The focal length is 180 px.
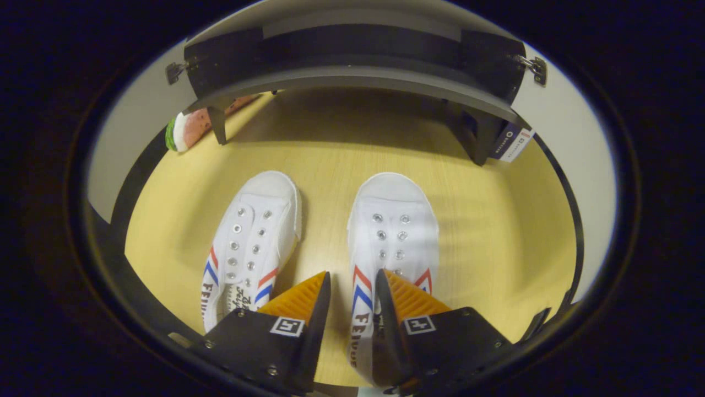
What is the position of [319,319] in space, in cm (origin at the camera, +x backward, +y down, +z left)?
(-8.4, 8.0, 2.1)

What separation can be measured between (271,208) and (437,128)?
316mm

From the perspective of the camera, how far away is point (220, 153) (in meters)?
0.255

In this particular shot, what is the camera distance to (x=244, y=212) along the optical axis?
14.2 cm

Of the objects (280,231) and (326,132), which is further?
(326,132)

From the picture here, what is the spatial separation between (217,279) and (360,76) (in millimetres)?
252

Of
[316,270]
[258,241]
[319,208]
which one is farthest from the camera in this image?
[319,208]

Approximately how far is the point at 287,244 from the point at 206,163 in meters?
0.275

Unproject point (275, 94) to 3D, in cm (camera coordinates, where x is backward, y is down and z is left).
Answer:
(-38.3, -35.7, 22.7)

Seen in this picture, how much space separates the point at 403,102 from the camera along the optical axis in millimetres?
332

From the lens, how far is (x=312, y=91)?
374mm

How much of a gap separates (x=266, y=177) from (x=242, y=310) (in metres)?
0.142

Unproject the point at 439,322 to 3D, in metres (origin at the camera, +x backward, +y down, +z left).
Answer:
(-0.062, 0.068, -0.043)

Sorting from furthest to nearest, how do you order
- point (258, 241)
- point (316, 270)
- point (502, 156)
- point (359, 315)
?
point (502, 156), point (316, 270), point (258, 241), point (359, 315)

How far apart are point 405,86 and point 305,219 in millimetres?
194

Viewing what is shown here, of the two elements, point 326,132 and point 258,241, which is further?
point 326,132

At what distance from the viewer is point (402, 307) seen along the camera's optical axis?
0.286 ft

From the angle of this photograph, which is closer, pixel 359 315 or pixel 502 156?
pixel 359 315

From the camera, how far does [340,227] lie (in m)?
0.185

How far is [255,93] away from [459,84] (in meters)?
0.253

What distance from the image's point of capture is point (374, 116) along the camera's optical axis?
0.962 ft

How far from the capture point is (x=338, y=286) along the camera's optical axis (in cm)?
15.3

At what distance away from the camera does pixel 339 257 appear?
168 millimetres
